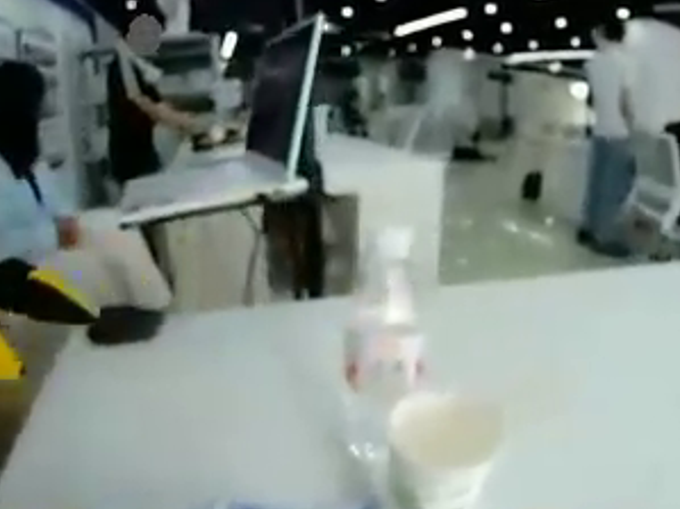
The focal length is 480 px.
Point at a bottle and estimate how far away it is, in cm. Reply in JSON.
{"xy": [385, 337], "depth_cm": 30.8}
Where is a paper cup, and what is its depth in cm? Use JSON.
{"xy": [446, 437], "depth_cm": 26.1}
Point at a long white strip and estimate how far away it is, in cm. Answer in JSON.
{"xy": [455, 12], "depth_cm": 429.6}
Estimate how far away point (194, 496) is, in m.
0.328
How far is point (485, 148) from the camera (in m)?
4.802
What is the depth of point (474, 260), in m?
2.982
